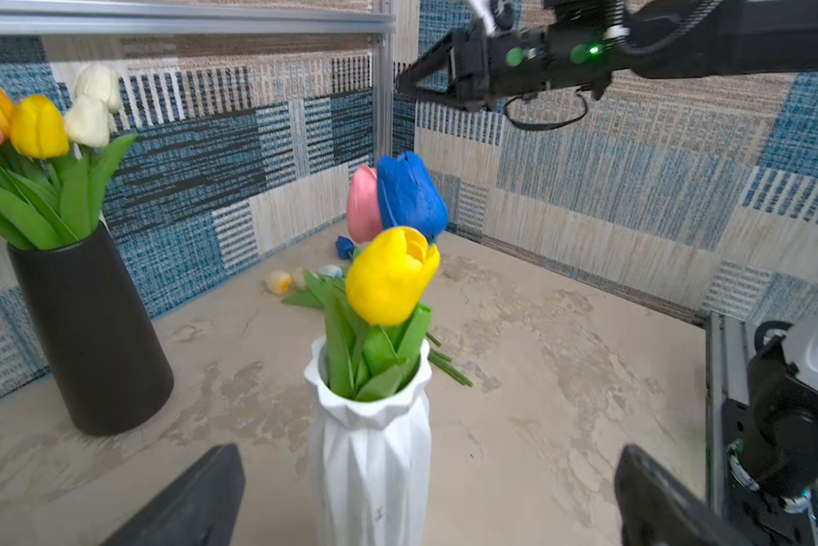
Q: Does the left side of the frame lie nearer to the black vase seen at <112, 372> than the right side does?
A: yes
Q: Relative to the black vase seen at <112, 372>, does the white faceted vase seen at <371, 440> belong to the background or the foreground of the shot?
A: the foreground
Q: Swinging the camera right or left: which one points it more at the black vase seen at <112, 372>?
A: left
